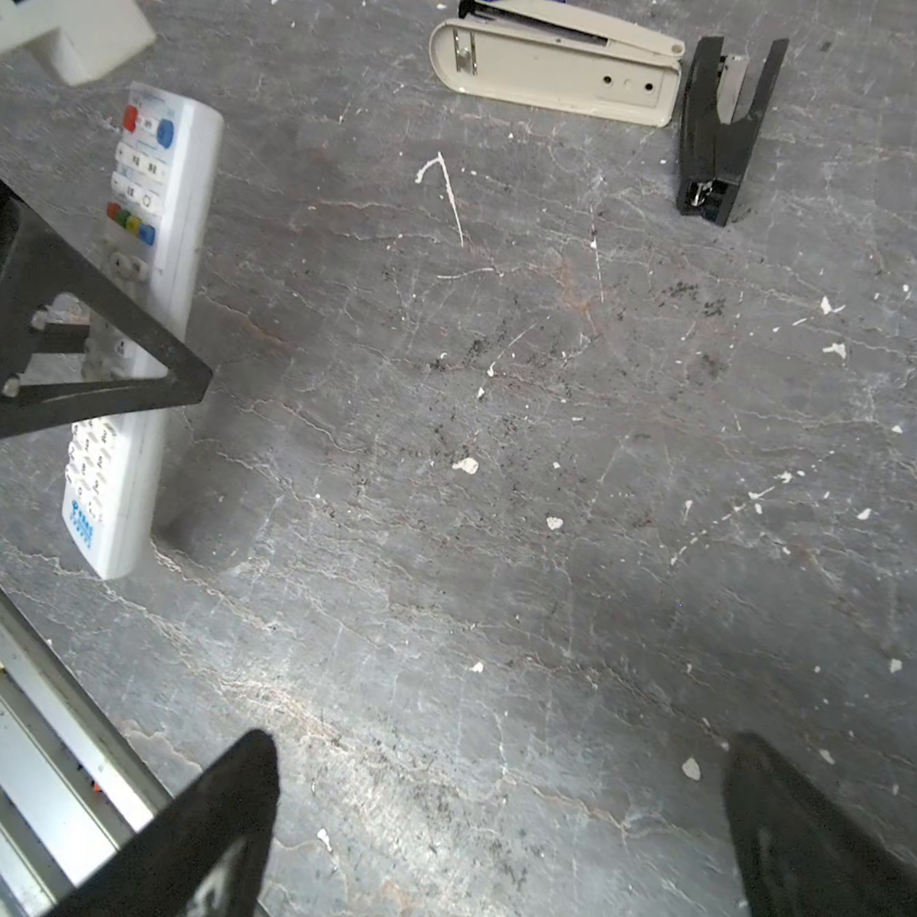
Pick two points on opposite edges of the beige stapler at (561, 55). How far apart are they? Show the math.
True size: about 15.4 cm
Edges: (432, 34), (680, 76)
Size in the image = sqrt((680 - 432)^2 + (76 - 34)^2) = 252 px
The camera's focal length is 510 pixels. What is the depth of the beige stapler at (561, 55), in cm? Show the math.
Depth = focal length * true size / size in the image = 510 * 15.4 / 252 = 31.2 cm
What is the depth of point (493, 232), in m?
0.31
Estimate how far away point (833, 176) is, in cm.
29.7
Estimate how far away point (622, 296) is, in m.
0.28
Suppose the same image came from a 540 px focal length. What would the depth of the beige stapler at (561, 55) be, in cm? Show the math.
Depth = focal length * true size / size in the image = 540 * 15.4 / 252 = 33.0 cm
